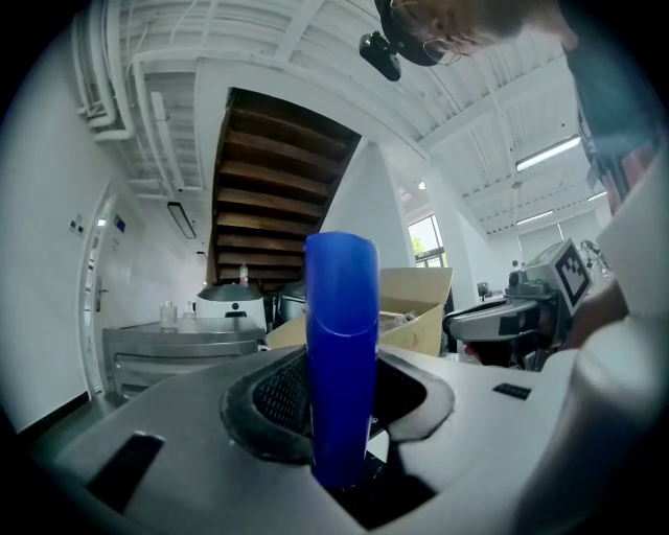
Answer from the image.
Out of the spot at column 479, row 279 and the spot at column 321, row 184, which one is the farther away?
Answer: The spot at column 479, row 279.
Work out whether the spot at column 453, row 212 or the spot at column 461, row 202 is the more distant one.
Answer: The spot at column 461, row 202.
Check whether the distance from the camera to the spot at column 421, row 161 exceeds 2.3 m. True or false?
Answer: False.
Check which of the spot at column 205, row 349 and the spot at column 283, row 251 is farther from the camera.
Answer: The spot at column 283, row 251.
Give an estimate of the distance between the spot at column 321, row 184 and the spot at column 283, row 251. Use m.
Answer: ~0.98 m.
